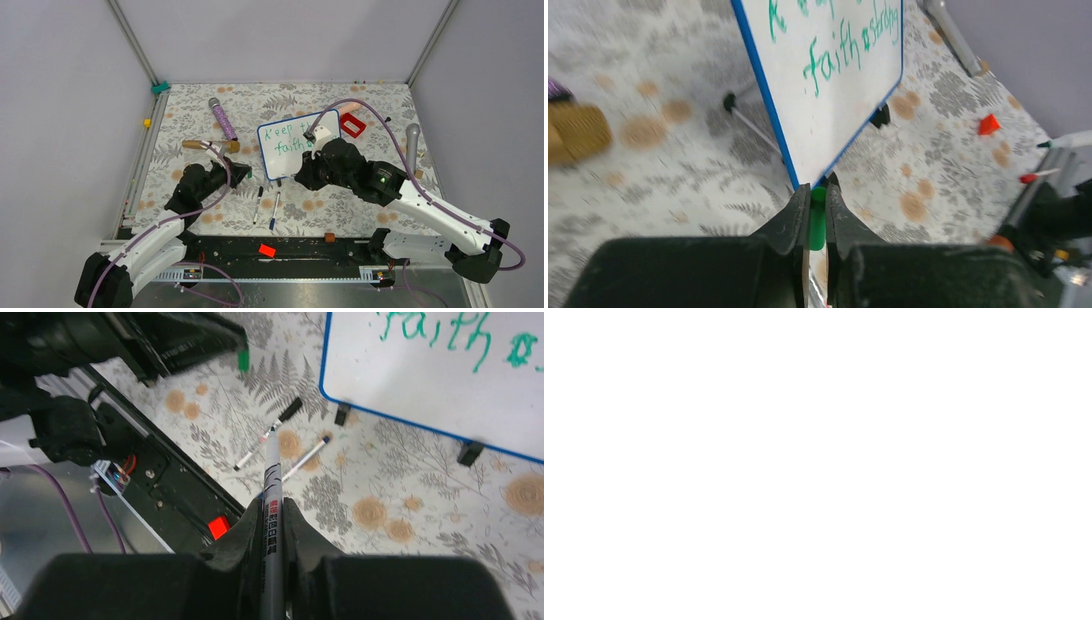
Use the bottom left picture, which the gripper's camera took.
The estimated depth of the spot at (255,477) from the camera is 41.5cm.
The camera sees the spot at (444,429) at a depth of 31.3cm.
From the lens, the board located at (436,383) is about 28.3cm away.
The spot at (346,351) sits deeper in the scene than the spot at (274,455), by 13.9cm.
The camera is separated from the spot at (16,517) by 60.6cm.
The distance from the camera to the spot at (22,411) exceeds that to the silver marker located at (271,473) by 11.7cm.
